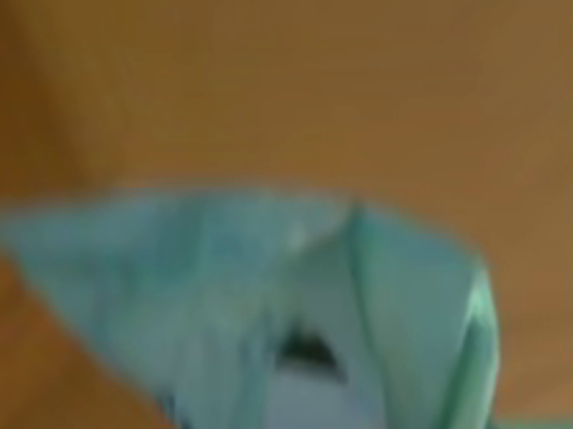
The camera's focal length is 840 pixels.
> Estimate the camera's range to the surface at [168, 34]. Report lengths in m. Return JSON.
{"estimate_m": 0.406}
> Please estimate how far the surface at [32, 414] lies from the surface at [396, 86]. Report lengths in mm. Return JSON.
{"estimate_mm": 225}
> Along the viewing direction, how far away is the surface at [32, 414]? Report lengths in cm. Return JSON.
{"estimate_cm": 38.9}
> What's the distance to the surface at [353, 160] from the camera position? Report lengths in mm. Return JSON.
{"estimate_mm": 404}
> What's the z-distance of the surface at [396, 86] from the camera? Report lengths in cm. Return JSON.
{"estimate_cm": 38.3}
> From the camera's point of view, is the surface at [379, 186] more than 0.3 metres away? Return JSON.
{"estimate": true}
